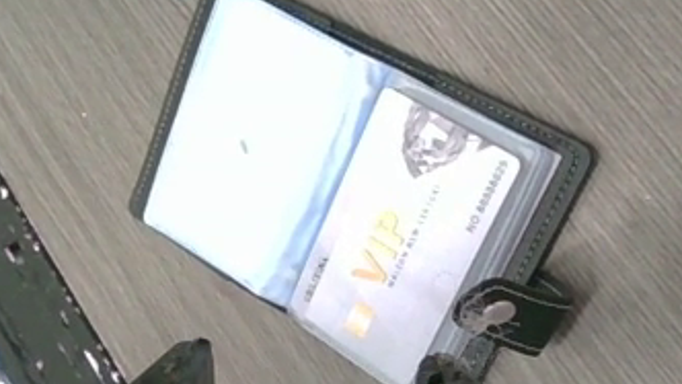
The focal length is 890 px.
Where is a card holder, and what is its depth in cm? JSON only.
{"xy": [366, 192], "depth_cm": 29.6}
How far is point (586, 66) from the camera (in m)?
0.267
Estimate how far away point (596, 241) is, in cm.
27.2
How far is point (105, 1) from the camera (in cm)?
36.1
